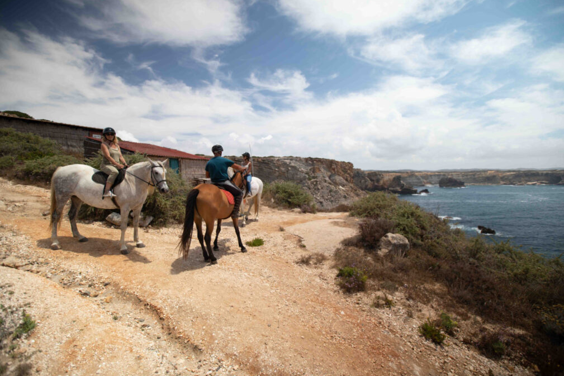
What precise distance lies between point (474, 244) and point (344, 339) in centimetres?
644

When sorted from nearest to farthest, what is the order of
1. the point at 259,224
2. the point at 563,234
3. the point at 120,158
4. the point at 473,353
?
the point at 473,353 < the point at 120,158 < the point at 259,224 < the point at 563,234

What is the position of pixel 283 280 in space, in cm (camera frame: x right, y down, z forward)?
(4, 215, 534)

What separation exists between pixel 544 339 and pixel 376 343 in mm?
3389

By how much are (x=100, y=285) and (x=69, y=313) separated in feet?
2.86

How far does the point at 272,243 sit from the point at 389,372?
4713 millimetres

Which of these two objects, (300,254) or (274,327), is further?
(300,254)

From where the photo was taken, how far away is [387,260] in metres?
6.79

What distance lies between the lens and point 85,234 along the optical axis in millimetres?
5954

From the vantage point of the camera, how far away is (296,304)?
4.49 m

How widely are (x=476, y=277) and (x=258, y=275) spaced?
564cm

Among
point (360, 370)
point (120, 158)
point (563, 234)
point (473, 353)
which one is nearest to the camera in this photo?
point (360, 370)

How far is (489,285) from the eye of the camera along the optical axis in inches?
225

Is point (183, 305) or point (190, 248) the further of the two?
point (190, 248)

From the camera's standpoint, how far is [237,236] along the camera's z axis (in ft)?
20.3

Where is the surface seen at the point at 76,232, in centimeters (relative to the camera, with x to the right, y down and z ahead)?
(-484, 107, 544)

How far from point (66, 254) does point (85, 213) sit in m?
3.57

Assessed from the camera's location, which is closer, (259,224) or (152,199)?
(152,199)

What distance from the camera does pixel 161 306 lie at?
353 cm

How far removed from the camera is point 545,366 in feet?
12.4

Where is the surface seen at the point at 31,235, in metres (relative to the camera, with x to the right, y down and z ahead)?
(-5.57, 1.06, 5.11)

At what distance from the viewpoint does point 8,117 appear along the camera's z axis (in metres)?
15.6

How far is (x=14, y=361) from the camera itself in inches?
93.1
